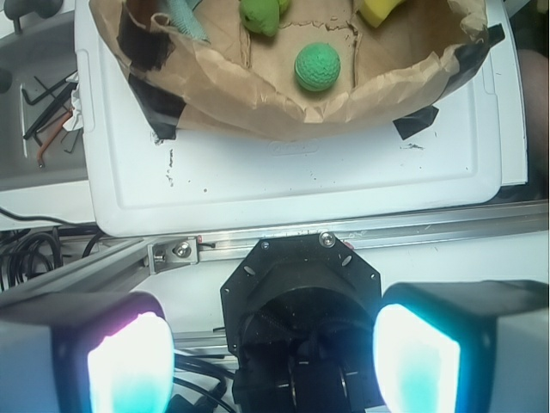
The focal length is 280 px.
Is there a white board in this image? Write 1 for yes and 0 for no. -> 1
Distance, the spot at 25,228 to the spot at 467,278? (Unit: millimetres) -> 473 mm
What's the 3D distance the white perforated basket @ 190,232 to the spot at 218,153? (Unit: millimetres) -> white perforated basket not found
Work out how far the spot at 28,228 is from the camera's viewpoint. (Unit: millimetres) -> 301 mm
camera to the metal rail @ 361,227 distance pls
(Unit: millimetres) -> 273 mm
